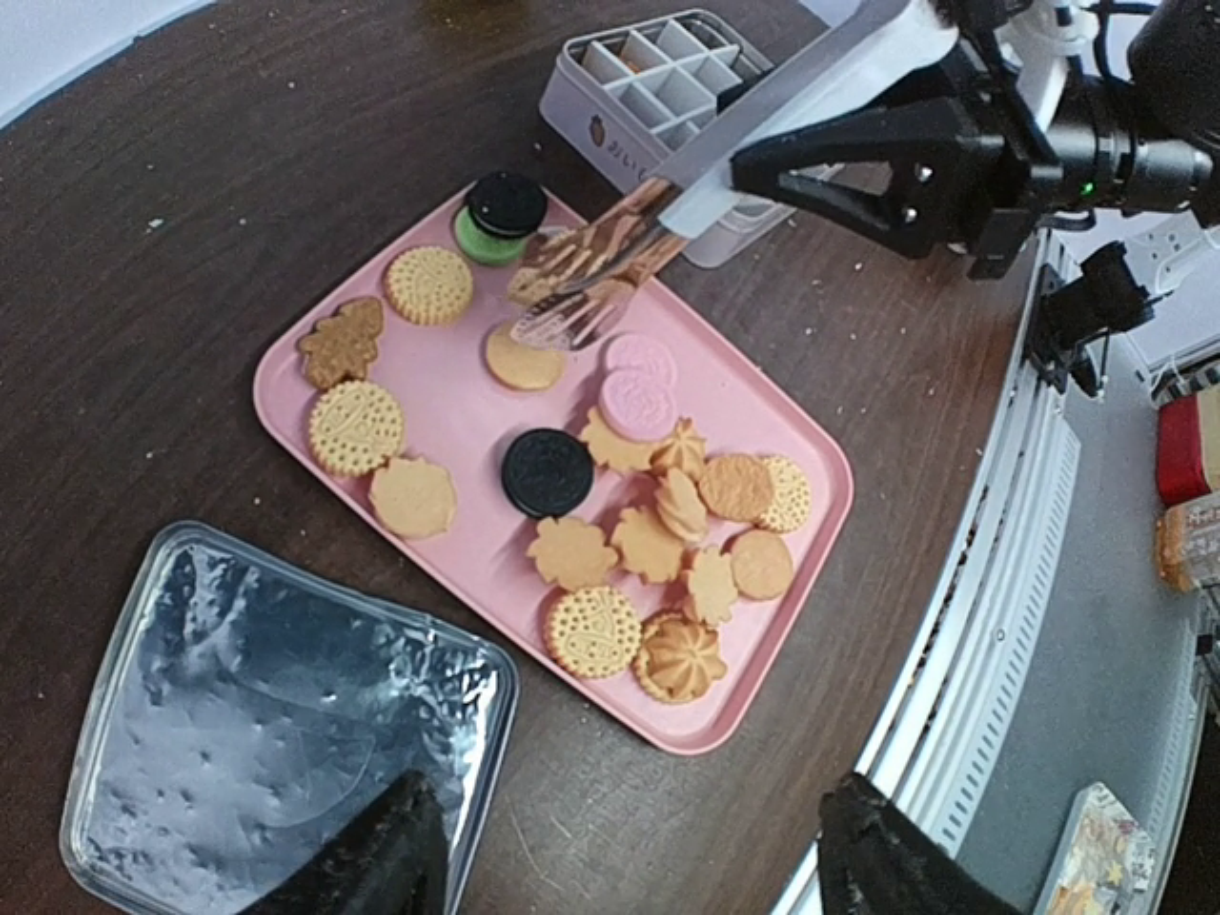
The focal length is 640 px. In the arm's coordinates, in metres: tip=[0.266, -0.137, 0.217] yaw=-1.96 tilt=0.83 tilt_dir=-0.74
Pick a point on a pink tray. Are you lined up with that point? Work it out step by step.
Pink tray: at (460, 408)
Where the gripper would land if lowered vertically: (473, 729)
Gap right in the image ≈ -0.018 m
Gap up in the image ≈ 0.158 m
Image right, in the arm's axes = (cos(yaw), sin(yaw)) = (cos(-1.96), sin(-1.96)) = (-0.379, -0.925)
Image up, in the arm's axes = (-sin(yaw), cos(yaw)) = (0.925, -0.379)
Move = gap right * image right + gap up * image up = -0.018 * (-0.379, -0.925) + 0.158 * (0.925, -0.379) = (0.153, -0.043) m
Goal = tip + move = (0.266, -0.137) + (0.153, -0.043) = (0.419, -0.180) m
Length of the move = sqrt(0.153^2 + (-0.043)^2) = 0.159 m
Lined up (within 0.02 m)? 0.159 >= 0.02, so no
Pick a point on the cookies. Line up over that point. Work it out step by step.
Cookies: at (593, 631)
Where the gripper would land if lowered vertically: (473, 729)
Gap right in the image ≈ 0.054 m
Gap up in the image ≈ 0.049 m
Image right, in the arm's axes = (cos(yaw), sin(yaw)) = (cos(-1.96), sin(-1.96)) = (-0.379, -0.925)
Image up, in the arm's axes = (-sin(yaw), cos(yaw)) = (0.925, -0.379)
Move = gap right * image right + gap up * image up = 0.054 * (-0.379, -0.925) + 0.049 * (0.925, -0.379) = (0.025, -0.069) m
Goal = tip + move = (0.266, -0.137) + (0.025, -0.069) = (0.291, -0.206) m
Length of the move = sqrt(0.025^2 + (-0.069)^2) = 0.073 m
Lined up before the move (within 0.02 m)? 0.073 >= 0.02, so no
